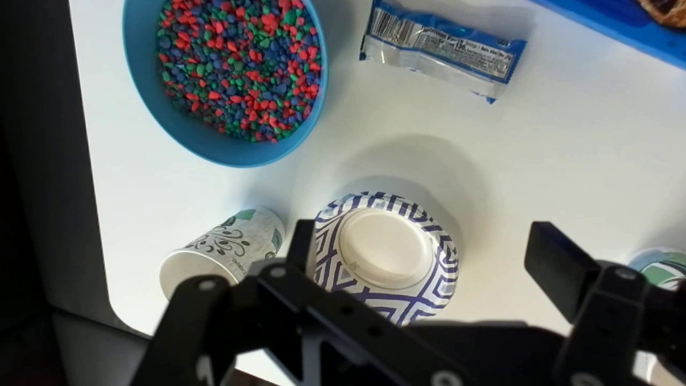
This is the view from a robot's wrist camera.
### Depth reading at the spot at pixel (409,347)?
Around 8 centimetres.

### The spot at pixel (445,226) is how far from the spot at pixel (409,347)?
Around 32 centimetres.

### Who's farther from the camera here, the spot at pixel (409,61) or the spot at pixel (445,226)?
The spot at pixel (445,226).

